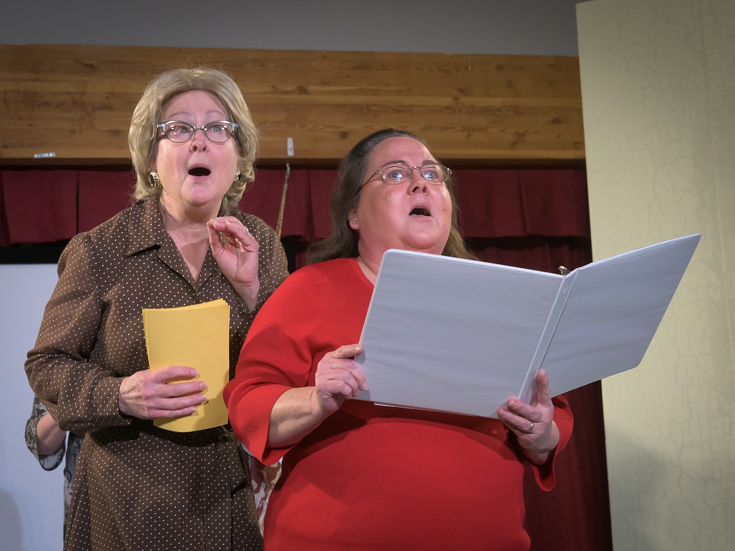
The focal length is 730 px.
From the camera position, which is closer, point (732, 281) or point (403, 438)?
point (403, 438)

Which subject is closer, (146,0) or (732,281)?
(732,281)

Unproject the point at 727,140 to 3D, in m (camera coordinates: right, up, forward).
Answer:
(1.31, 0.49, 2.65)

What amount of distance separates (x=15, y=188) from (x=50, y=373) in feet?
9.42

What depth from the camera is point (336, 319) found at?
139 centimetres

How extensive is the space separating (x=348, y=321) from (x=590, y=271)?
0.46 m

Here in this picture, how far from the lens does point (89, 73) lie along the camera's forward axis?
3.91 meters

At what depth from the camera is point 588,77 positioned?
281 cm

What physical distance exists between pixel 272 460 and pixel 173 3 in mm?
3679

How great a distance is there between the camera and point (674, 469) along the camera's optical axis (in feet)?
8.55

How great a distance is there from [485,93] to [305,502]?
345cm

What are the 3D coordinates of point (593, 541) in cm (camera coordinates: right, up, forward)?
(140, -165, 449)

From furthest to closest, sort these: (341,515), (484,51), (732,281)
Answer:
(484,51) > (732,281) > (341,515)

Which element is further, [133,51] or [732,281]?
[133,51]

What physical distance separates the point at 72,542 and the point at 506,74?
368 centimetres

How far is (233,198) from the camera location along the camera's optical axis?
5.72ft

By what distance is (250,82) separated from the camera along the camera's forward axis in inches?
159

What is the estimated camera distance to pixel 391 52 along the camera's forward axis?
13.9ft

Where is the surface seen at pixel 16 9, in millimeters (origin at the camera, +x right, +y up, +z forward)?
(-1972, 1495, 4079)

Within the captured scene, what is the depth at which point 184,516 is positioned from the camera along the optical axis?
143 centimetres

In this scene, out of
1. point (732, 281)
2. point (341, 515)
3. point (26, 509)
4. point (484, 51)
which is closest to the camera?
point (341, 515)

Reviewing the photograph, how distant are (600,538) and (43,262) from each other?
3695mm

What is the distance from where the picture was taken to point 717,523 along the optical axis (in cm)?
254
